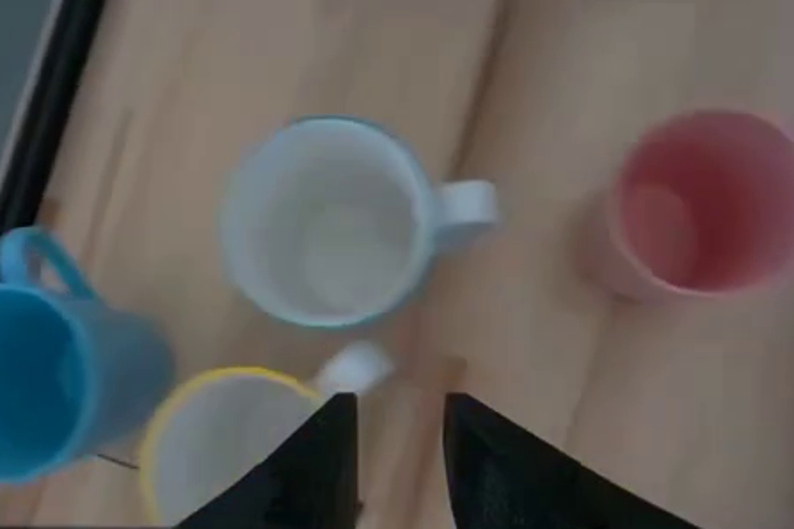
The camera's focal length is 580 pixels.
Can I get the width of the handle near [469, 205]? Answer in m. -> 0.022 m.
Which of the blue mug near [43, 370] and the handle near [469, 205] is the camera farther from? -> The blue mug.
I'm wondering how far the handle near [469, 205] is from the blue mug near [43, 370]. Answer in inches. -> 9.6 in.
